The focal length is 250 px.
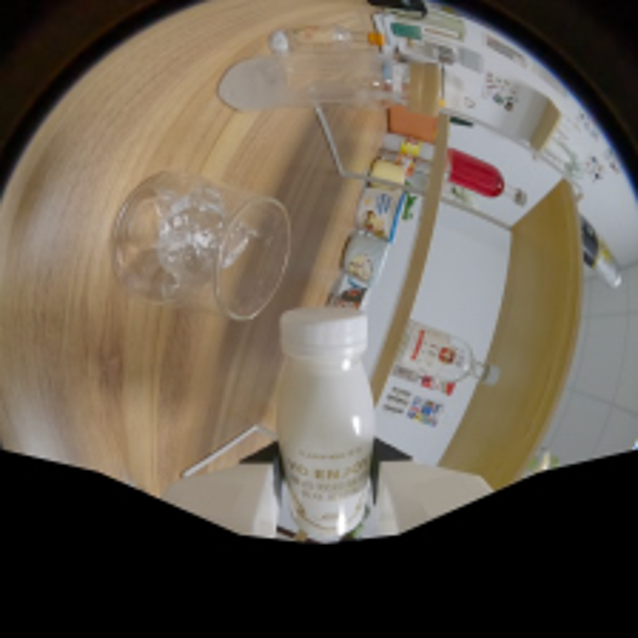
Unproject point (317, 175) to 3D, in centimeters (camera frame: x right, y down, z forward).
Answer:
(-0.2, -20.5, 30.7)

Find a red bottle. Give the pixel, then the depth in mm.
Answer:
(477, 178), 170 mm

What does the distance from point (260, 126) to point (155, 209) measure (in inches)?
5.62

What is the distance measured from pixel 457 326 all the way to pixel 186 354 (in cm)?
203.7

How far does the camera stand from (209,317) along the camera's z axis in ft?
0.689

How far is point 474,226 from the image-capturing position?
1586mm

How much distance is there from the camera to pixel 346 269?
1.984ft

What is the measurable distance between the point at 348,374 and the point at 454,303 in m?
2.046

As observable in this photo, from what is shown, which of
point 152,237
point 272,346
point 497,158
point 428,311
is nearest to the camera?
point 152,237

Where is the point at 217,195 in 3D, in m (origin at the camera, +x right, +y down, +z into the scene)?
(-0.046, -0.057, 0.096)

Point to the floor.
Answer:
(610,343)

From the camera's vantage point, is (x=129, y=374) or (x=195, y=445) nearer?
(x=129, y=374)

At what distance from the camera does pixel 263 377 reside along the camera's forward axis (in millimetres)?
378

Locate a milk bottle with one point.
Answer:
(326, 420)

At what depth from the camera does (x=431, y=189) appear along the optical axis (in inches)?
6.35

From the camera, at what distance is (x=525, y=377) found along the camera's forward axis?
19.3 centimetres

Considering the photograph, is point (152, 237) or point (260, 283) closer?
point (152, 237)

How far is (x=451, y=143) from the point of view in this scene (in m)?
0.865

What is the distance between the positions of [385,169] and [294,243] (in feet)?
1.391

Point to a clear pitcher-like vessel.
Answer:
[306, 72]

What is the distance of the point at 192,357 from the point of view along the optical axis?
0.662 ft

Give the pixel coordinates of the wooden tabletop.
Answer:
[86,286]

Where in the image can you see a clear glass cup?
[200,246]
